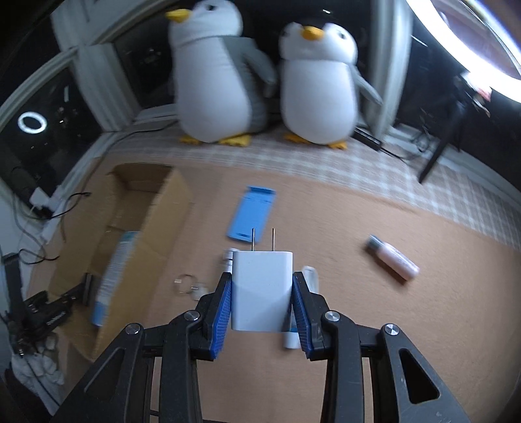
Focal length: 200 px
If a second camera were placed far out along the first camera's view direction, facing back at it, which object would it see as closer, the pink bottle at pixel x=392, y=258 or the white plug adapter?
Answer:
The pink bottle.
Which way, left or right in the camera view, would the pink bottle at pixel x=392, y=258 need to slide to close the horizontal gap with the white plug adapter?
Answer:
Left.
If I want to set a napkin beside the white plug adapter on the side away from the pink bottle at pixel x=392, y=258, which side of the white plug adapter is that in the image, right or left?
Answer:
Left.
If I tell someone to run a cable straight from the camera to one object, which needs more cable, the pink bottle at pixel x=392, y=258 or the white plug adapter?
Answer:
The pink bottle.
